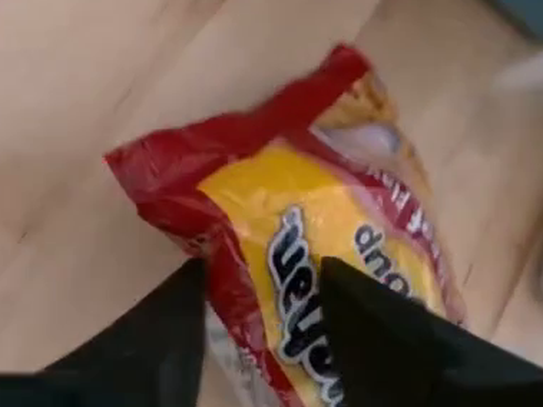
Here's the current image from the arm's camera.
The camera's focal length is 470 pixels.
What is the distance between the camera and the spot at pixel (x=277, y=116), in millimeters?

118

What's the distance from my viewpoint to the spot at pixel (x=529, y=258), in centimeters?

22.8

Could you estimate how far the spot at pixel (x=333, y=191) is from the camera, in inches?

4.2

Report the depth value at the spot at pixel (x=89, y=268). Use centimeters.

11.9

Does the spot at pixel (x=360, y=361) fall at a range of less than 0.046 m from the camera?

no

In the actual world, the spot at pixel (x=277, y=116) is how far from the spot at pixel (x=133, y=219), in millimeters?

48

